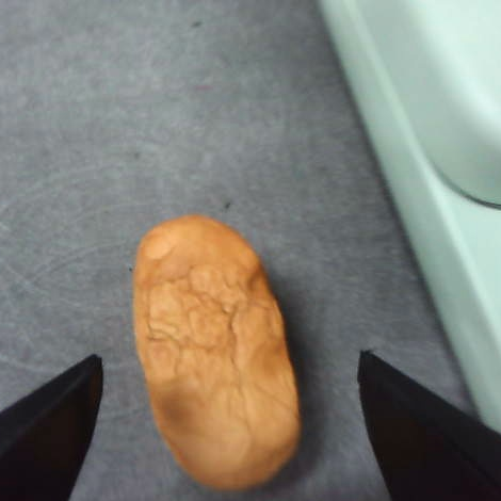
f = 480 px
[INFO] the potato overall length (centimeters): 8.9
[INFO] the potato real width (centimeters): 4.7
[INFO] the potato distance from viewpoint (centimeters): 15.1
